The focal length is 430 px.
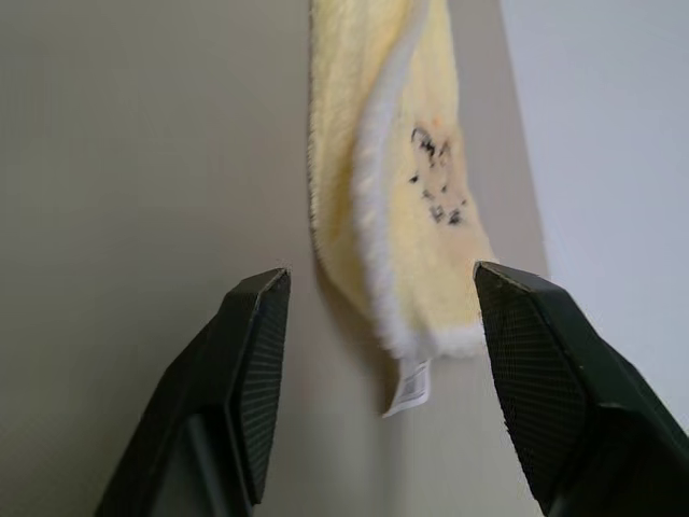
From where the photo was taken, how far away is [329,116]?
0.132 metres

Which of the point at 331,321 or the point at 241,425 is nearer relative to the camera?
the point at 241,425

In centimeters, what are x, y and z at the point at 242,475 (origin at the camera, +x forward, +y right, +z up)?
(6.6, -1.5, -3.4)

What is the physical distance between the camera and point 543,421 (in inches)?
2.74

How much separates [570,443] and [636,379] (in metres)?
0.013

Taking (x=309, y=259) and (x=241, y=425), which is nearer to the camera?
(x=241, y=425)

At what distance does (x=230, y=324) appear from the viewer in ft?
0.229

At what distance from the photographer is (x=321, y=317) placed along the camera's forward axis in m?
0.117

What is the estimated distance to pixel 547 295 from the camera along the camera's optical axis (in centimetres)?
7.4

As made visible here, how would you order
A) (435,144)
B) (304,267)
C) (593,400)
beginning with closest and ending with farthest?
(593,400) → (304,267) → (435,144)

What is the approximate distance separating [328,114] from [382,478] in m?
0.112

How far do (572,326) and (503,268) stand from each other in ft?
0.089

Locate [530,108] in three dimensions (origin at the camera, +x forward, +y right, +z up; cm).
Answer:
(44.4, 20.1, 15.7)

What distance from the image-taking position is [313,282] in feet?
0.386

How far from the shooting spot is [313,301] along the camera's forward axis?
0.116 meters

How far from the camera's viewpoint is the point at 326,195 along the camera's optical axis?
12.6 cm

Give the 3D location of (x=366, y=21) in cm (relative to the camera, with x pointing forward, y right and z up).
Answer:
(14.6, 0.9, 8.2)

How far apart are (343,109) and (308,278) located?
57mm

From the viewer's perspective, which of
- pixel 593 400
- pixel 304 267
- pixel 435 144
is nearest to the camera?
pixel 593 400

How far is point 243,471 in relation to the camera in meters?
0.066

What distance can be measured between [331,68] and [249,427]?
0.370 ft

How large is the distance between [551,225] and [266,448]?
433mm
